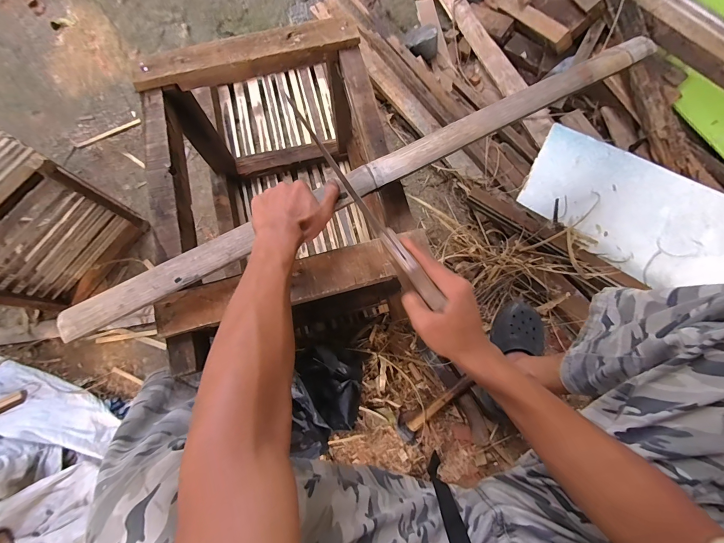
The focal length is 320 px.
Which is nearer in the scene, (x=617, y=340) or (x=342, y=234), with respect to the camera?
(x=617, y=340)

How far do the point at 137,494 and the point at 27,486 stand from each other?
69.5 centimetres

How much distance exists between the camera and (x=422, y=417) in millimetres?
747

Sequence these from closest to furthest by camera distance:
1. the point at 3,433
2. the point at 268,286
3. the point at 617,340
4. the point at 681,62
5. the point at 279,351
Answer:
the point at 279,351 < the point at 268,286 < the point at 617,340 < the point at 3,433 < the point at 681,62

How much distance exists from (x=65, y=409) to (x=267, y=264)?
78.8 centimetres

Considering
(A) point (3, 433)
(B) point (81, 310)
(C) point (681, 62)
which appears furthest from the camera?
(C) point (681, 62)

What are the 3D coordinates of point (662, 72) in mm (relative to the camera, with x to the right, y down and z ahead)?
(780, -515, 824)

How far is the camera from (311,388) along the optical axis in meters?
0.661

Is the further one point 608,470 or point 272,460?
point 608,470

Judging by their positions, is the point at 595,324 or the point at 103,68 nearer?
the point at 595,324

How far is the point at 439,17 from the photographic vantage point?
40.24 inches

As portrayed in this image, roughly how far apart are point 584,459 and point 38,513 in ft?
3.352

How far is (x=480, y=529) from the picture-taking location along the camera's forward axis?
1.240 feet

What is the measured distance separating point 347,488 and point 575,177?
0.858m

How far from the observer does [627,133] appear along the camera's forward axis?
0.888 metres

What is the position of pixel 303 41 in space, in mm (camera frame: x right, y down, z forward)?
(-105, -412, 570)

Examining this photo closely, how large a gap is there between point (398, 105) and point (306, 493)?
36.68 inches

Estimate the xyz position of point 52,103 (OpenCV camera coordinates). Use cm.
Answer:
(-95.3, -51.8, 97.8)

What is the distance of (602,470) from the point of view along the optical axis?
0.294 meters

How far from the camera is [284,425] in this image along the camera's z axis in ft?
0.806

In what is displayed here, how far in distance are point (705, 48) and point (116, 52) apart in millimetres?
1643

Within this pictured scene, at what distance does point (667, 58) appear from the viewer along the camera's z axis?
0.838 meters

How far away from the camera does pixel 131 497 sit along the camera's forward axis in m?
0.275
